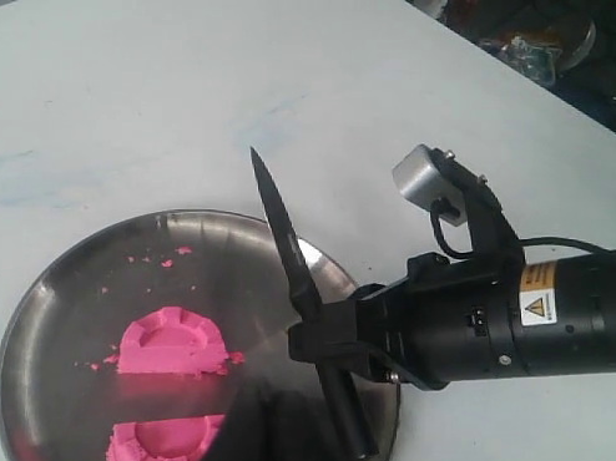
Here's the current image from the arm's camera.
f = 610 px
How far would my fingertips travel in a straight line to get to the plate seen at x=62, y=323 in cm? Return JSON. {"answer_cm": 33.0}
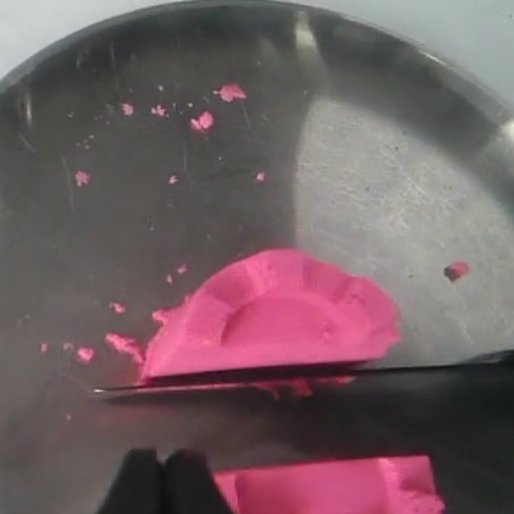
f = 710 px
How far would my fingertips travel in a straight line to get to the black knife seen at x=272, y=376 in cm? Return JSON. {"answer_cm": 9.8}
